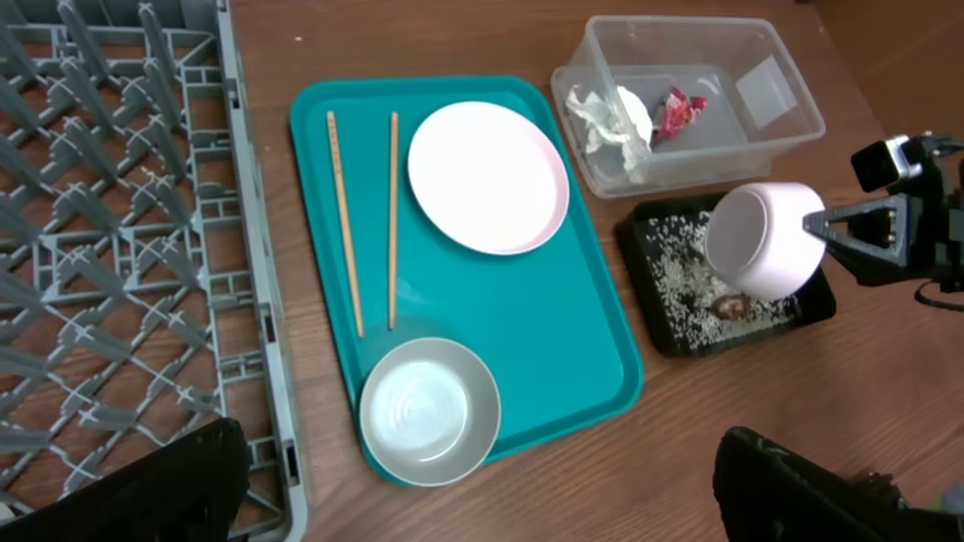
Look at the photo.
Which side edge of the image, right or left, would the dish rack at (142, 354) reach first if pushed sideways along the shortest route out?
left
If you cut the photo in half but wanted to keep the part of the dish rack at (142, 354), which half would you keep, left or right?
left
